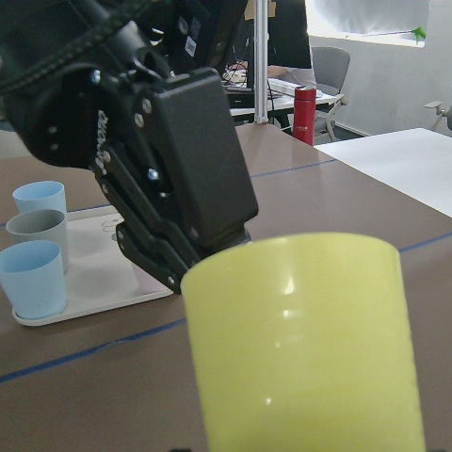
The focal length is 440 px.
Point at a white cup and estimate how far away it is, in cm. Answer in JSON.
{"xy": [36, 225], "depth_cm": 63.6}
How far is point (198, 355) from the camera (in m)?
0.13
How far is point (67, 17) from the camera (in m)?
0.19
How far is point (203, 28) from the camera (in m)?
0.22
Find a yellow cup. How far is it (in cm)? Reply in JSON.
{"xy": [299, 325], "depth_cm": 11.2}
